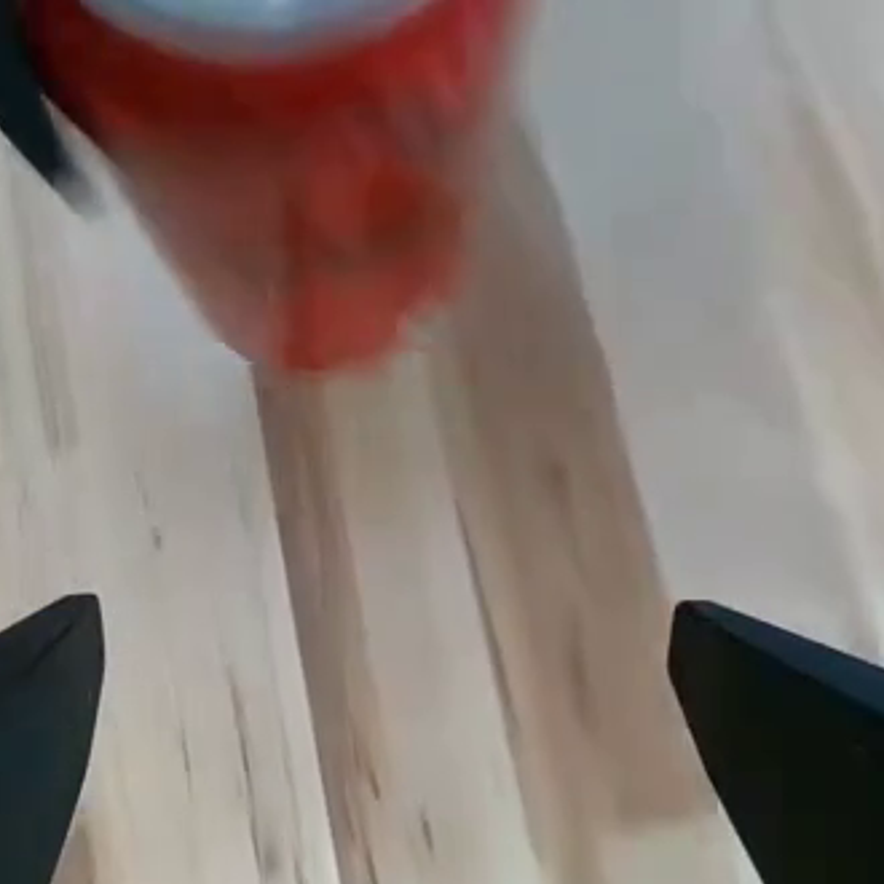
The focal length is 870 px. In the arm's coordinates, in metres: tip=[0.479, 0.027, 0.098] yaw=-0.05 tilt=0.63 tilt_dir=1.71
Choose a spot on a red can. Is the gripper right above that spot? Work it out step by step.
Red can: pixel (285, 129)
Where the gripper would land: (429, 666)
Error right in the picture ≈ -0.010 m
Error up in the picture ≈ 0.050 m
Picture right, in the arm's axes = (cos(yaw), sin(yaw)) = (cos(-0.05), sin(-0.05)) = (0.999, -0.050)
Picture up, in the arm's axes = (-sin(yaw), cos(yaw)) = (0.050, 0.999)
Move = error right × picture right + error up × picture up = -0.010 × (0.999, -0.050) + 0.050 × (0.050, 0.999) = (-0.007, 0.050) m
Target = tip + move = (0.479, 0.027) + (-0.007, 0.050) = (0.472, 0.077) m
Length of the move = √((-0.007)² + 0.050²) = 0.050 m
Lined up (within 0.02 m)? 0.050 ≥ 0.02, so no
